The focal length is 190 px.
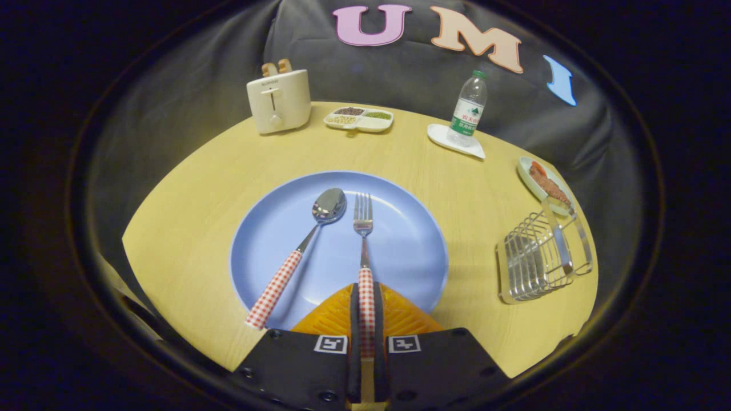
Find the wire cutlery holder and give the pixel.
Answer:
[539,257]

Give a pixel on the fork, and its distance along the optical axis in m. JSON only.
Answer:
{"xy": [364, 240], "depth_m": 0.195}

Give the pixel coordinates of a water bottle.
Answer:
[468, 108]

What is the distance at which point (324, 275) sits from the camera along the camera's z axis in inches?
6.82

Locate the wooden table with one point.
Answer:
(188,211)

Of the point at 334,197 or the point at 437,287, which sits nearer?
the point at 437,287

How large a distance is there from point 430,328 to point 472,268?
148 mm

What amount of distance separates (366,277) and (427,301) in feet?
0.20

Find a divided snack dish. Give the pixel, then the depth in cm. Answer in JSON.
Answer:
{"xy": [358, 119], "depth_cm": 39.5}

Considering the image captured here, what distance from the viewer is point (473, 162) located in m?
0.34

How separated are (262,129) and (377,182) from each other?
34.1cm

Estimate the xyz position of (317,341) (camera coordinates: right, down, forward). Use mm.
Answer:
(-23, 66, 61)

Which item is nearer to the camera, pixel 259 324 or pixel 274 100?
pixel 259 324

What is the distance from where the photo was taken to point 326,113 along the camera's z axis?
46.1 centimetres

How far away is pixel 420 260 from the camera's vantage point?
184 mm

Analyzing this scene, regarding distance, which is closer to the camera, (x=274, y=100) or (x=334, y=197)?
(x=334, y=197)

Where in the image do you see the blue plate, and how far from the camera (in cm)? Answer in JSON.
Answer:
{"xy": [411, 250], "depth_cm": 19.4}

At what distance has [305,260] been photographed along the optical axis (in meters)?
0.18

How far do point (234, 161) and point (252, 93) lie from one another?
18.1 cm

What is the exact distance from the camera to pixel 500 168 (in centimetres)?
35.0

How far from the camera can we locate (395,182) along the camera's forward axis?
0.914 ft

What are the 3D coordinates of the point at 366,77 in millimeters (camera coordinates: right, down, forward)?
(-11, -556, 501)

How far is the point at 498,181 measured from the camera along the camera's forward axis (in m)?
0.31
